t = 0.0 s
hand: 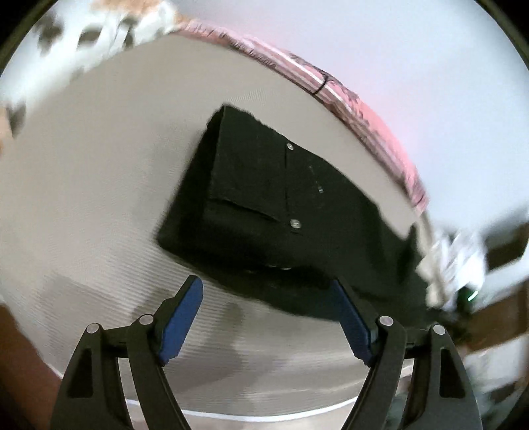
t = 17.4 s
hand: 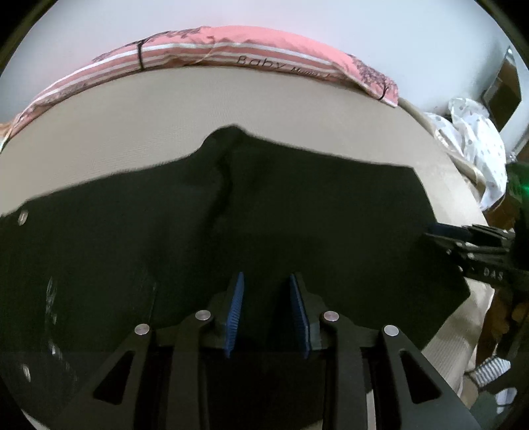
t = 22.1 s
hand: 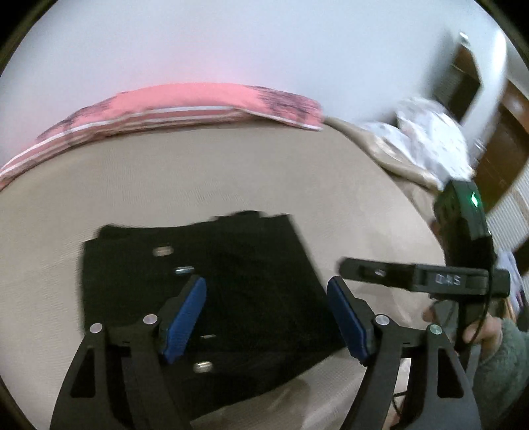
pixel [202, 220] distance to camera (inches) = 11
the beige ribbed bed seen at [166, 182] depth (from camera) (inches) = 12
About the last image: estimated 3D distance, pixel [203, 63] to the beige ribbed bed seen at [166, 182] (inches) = 15
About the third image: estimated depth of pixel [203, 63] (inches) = 16
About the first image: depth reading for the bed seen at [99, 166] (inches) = 7
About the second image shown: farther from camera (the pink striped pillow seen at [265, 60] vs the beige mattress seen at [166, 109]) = pink striped pillow
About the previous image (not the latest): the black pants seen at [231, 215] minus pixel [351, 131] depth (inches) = -5
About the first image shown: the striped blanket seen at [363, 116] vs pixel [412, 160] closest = striped blanket seen at [363, 116]
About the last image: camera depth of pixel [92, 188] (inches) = 10
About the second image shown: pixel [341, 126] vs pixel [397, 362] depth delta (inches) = 9
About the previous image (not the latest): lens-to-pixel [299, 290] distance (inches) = 4
